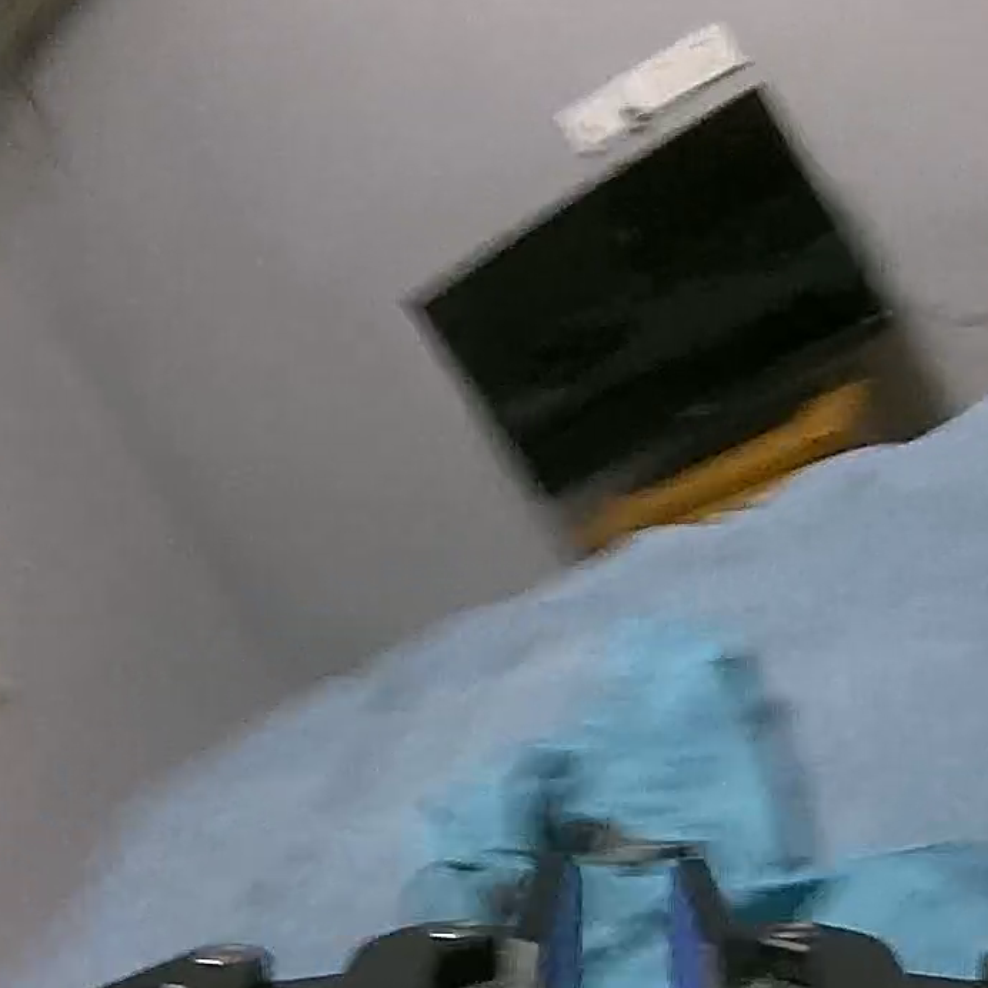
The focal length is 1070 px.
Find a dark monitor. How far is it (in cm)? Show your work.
Pixel: (697, 274)
Edges: (584, 191), (713, 407)
Apparent span = sqrt((713 - 584)^2 + (407 - 191)^2) = 252 px
Real span: about 42.8 cm
Depth = focal length * real span / apparent span = 1070 * 42.8 / 252 = 181.7 cm
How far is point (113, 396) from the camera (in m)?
2.587
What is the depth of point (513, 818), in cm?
74.1
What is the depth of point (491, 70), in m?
1.790
